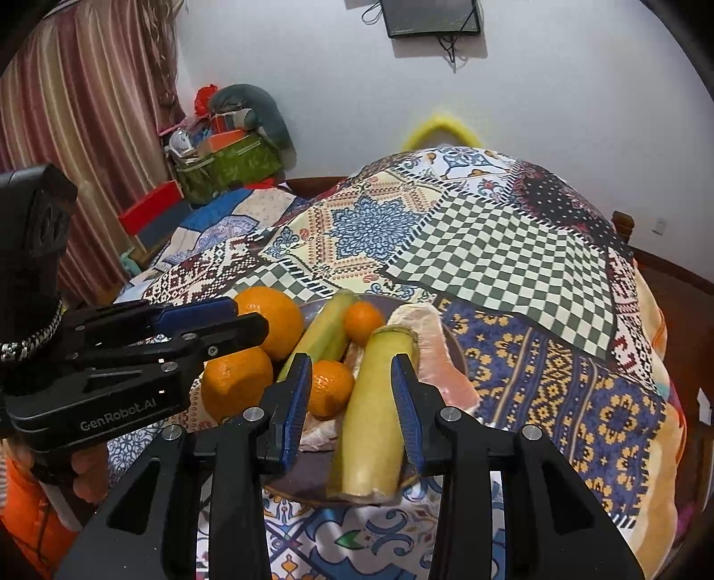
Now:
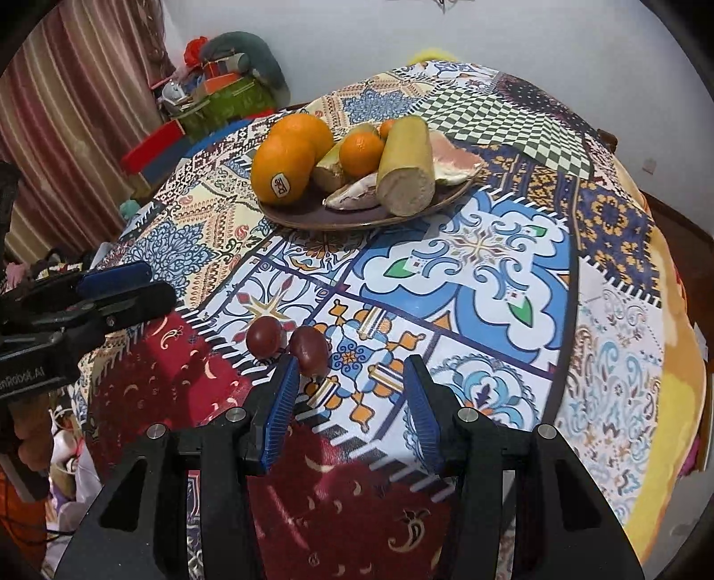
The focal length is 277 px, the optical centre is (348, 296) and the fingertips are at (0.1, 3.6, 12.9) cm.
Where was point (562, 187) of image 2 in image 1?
[572, 396]
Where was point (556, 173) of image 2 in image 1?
[571, 365]
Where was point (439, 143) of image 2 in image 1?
[433, 350]
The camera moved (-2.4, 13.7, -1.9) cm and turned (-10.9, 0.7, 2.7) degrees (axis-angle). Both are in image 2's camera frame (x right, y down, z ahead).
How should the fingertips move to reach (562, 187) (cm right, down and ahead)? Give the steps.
Same point in image 1: (572, 396)
Lens distortion: too large to triangulate
Depth by eye: about 18.0 cm
Right of the camera: about 19.3 cm
Down from the camera: about -9.9 cm
From the fingertips = (right, down, depth) - fingertips = (19.3, -9.9, 18.0) - (0.1, 3.6, 12.9) = (19.2, -13.5, 5.1) cm
Between the fingers? no
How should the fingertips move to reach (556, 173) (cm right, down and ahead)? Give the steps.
Same point in image 1: (571, 365)
Lens distortion: too large to triangulate
Depth by eye: about 18.5 cm
Right of the camera: about 19.5 cm
Down from the camera: about -11.5 cm
From the fingertips = (right, down, depth) - fingertips = (19.5, -11.5, 18.5) - (0.1, 3.6, 12.9) = (19.4, -15.1, 5.6) cm
Between the fingers? no
